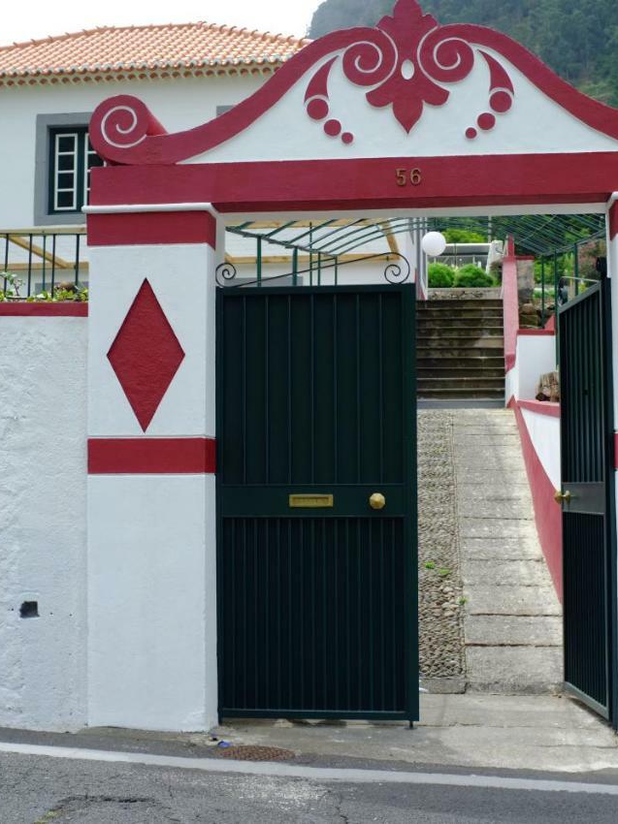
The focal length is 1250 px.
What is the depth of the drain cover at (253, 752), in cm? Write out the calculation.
Opposite edges: (219, 751), (295, 754)
True size ≈ 39.1 cm
Size in the image = √((295 - 219)² + (754 - 751)²) = 76 px
Depth = focal length × true size / size in the image = 1250 × 39.1 / 76 = 643.1 cm
